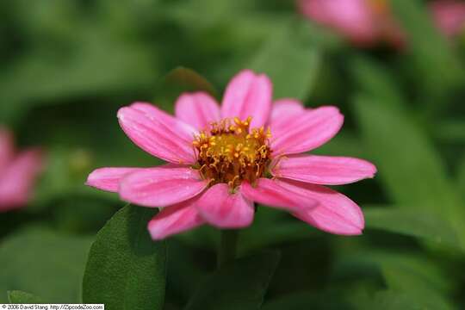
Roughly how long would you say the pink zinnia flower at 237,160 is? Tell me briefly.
Somewhere around 4.8 cm.
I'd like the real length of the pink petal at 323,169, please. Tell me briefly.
Maybe 1.8 cm.
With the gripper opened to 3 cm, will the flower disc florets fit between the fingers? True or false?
True
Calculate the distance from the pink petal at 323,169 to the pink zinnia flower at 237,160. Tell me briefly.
Estimated: 1.5 cm.
